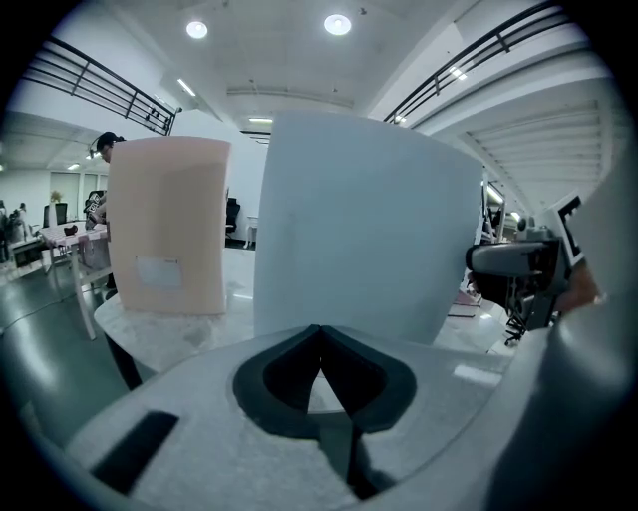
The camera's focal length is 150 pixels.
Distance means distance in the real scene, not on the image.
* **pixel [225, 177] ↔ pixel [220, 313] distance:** 266 mm
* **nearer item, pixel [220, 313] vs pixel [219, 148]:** Pixel [219, 148]
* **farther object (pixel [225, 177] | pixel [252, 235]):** Pixel [252, 235]
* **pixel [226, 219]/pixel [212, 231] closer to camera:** Pixel [212, 231]
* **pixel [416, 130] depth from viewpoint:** 1695 mm
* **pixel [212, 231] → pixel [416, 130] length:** 2861 mm
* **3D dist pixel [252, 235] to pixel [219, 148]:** 3686 mm
